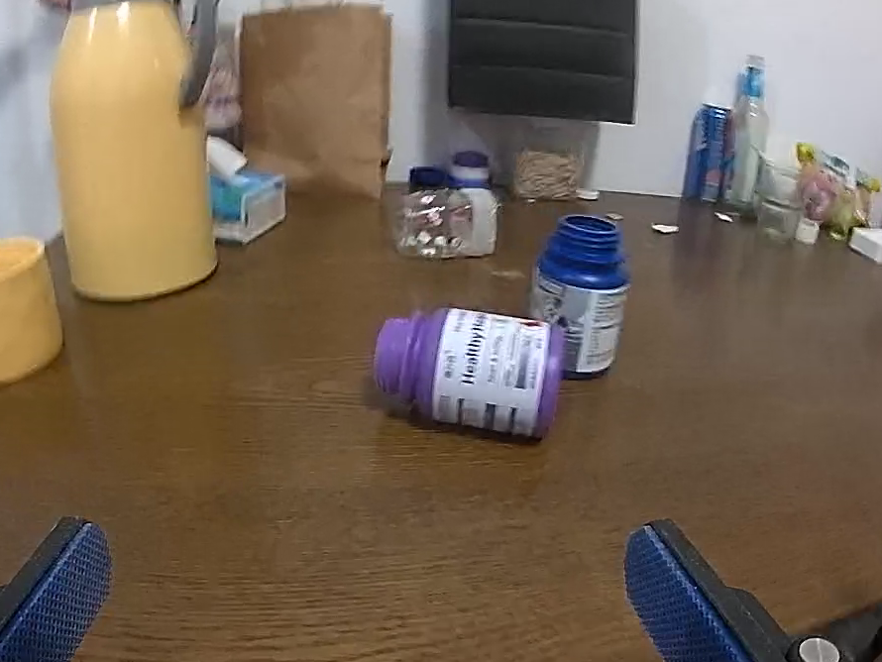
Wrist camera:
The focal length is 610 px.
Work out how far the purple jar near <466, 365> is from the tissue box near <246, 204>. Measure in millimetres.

373

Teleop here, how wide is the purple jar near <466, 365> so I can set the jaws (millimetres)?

60

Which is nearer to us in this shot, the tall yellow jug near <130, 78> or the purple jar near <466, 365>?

purple jar

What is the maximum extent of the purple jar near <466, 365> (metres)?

0.099

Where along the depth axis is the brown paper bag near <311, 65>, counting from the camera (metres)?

0.750

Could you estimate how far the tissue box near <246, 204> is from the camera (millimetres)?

601

